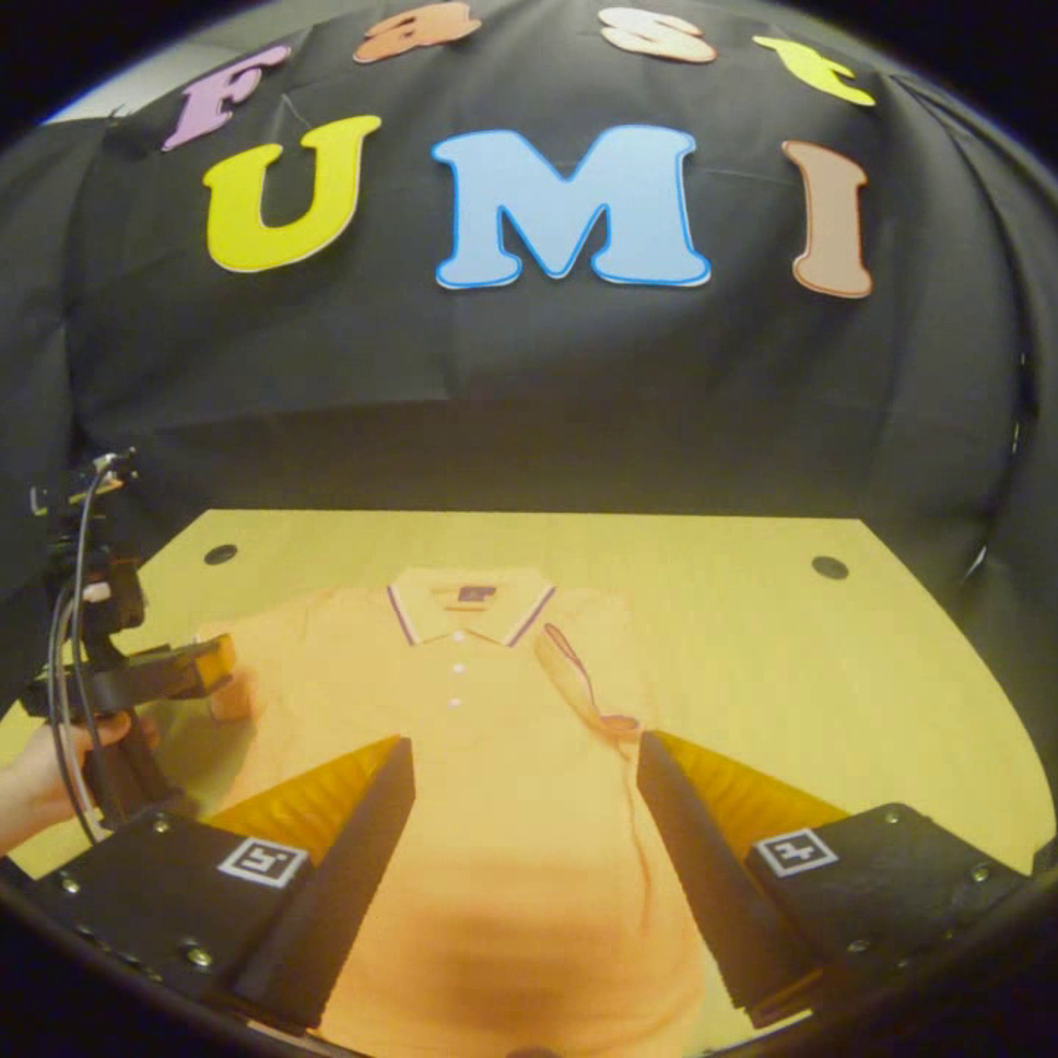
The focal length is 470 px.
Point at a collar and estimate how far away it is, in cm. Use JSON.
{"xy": [513, 589], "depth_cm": 50.3}
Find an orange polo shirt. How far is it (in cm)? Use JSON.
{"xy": [520, 791], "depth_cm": 28.7}
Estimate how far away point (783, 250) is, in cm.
44.4
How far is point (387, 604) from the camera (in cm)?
47.1
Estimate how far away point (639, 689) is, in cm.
35.2
